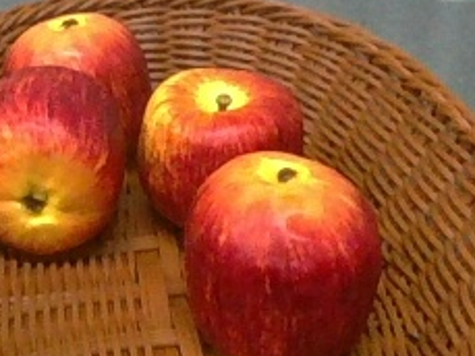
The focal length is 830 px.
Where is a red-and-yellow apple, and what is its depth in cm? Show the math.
Position in the image: (283, 247)
Opposite edges: (185, 262), (382, 262)
Apparent size = 382 - 185 = 197 px
Physical size ≈ 6.5 cm
Depth = focal length × physical size / apparent size = 830 × 6.5 / 197 = 27.4 cm
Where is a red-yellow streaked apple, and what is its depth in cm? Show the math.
Position in the image: (210, 114)
Opposite edges: (139, 173), (283, 85)
Apparent size = √((283 - 139)² + (173 - 85)²) = 169 px
Physical size ≈ 7.1 cm
Depth = focal length × physical size / apparent size = 830 × 7.1 / 169 = 34.9 cm
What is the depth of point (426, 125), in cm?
35.3
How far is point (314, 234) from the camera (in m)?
0.259
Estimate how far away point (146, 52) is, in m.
0.460
